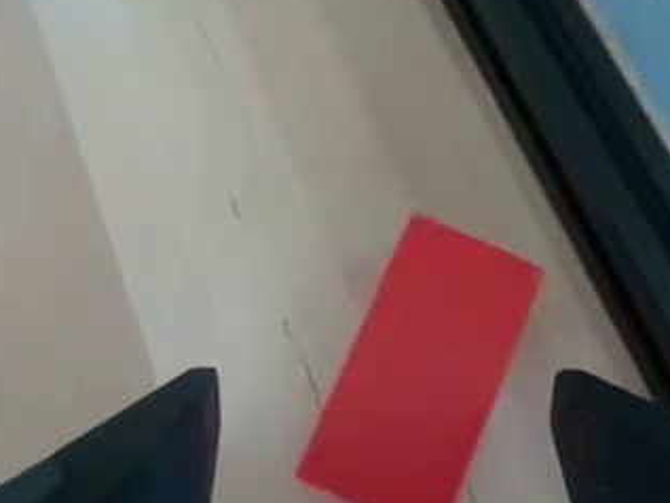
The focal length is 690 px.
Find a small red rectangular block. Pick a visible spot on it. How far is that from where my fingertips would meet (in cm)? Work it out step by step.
Where the fingertips would meet: at (388, 413), depth ~ 10.9 cm
Small red rectangular block: at (432, 356), depth ~ 13.2 cm
Forward = object depth - fingertip depth = 13.2 - 10.9 = 2.3 cm
Right of the fingertips ~ 1.1 cm
Down from the fingertips ~ -0.7 cm
Distance = sqrt(forward**2 + right**2 + down**2) = sqrt(2.3**2 + 1.1**2 + (-0.7)**2) = 2.6 cm
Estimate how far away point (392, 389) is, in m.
0.131
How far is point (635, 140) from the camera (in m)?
0.150
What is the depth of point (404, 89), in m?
0.171
